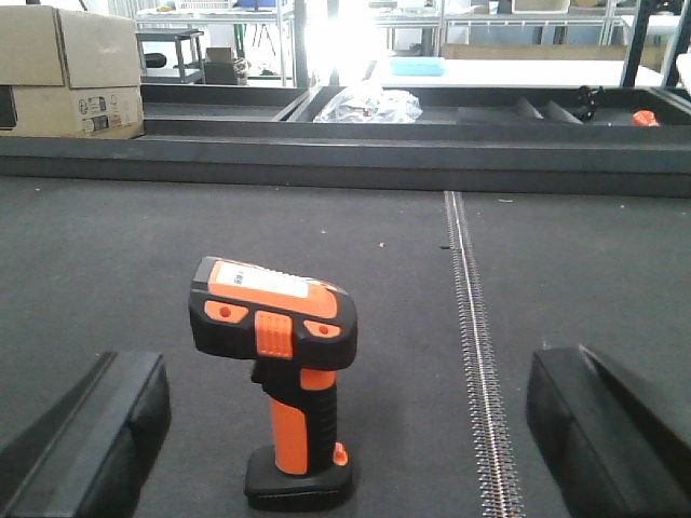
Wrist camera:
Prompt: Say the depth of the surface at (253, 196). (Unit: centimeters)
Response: 89.6

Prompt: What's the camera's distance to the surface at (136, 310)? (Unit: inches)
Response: 23.9

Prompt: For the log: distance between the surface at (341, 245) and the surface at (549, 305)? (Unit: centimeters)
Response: 27.7

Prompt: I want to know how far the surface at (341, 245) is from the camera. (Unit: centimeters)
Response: 73.4

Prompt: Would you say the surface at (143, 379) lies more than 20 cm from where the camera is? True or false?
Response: False

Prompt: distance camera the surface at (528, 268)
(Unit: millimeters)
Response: 672

